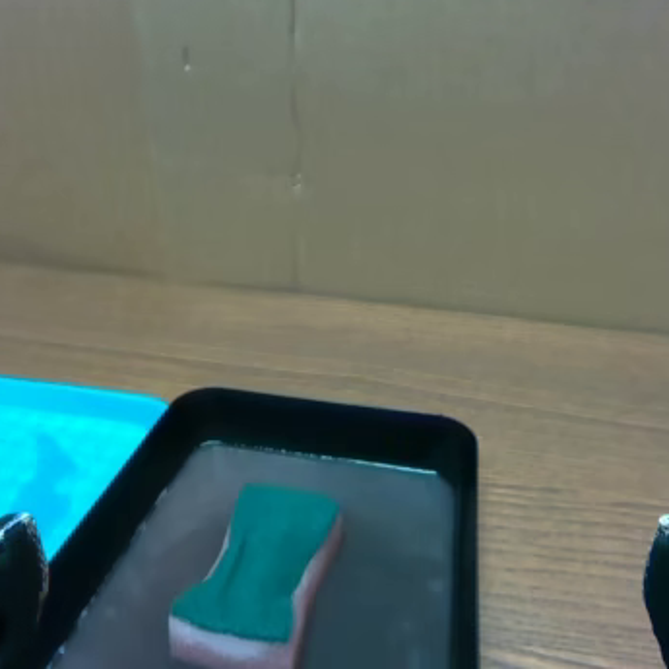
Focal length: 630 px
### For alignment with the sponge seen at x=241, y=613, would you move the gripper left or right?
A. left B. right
A

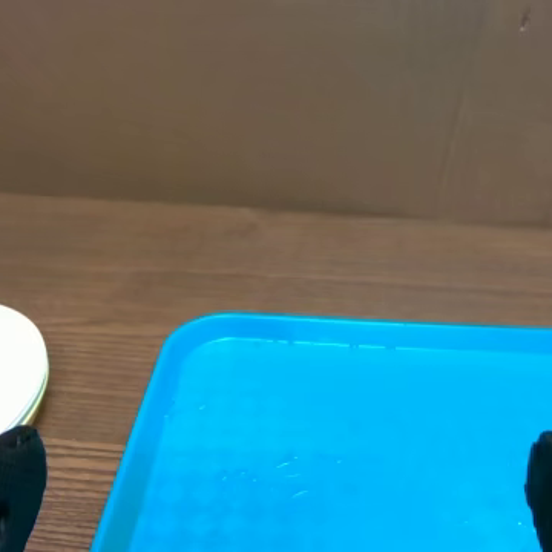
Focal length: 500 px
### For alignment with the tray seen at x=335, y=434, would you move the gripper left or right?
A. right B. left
A

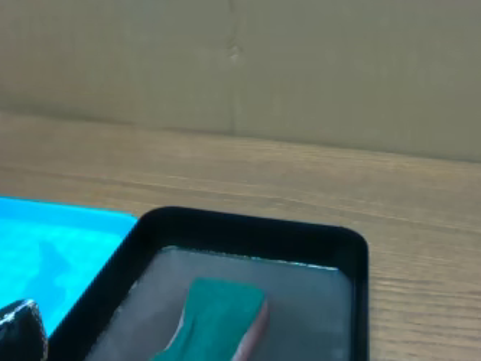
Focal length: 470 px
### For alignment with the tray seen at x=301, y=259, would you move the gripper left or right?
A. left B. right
B

